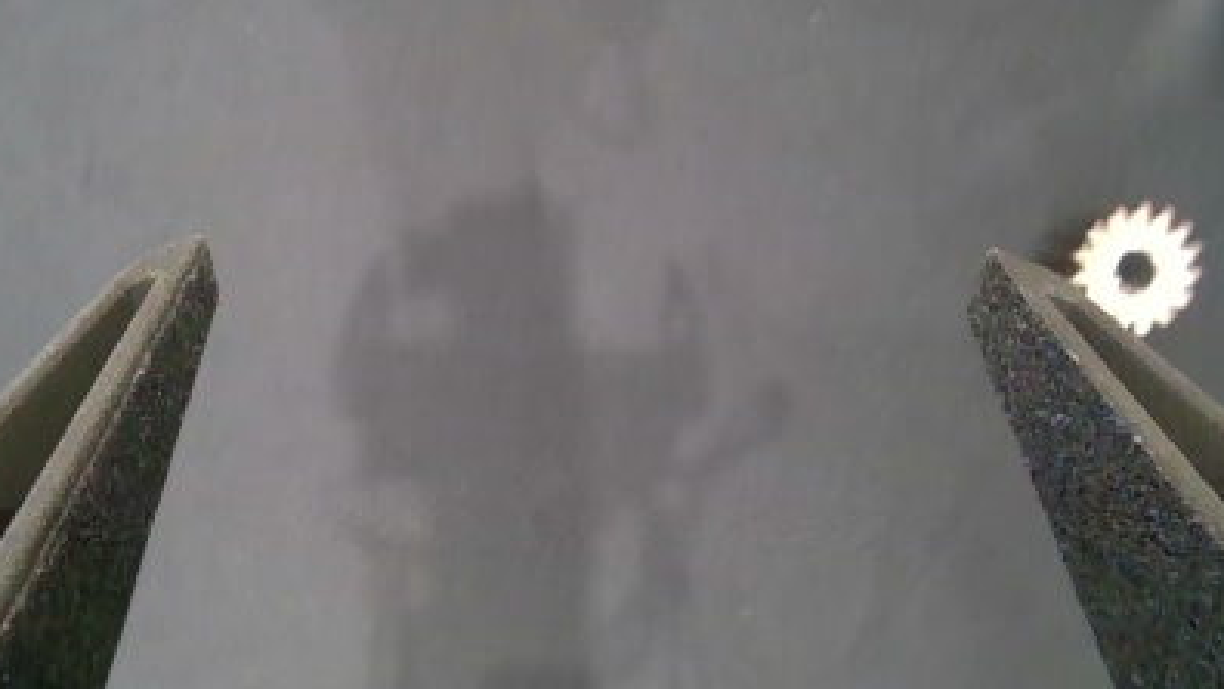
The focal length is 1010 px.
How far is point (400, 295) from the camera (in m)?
0.359
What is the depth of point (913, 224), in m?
0.358
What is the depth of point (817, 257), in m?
0.359
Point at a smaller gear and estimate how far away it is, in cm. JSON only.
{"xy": [1139, 270], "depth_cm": 34.2}
